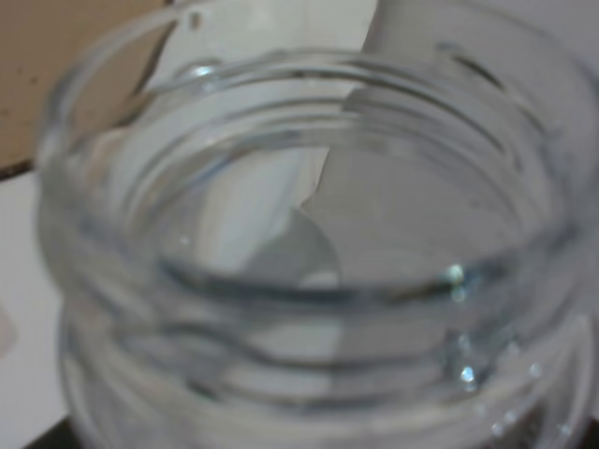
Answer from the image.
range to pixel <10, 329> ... 22.9cm
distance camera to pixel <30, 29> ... 18.0cm
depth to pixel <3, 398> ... 23.9cm
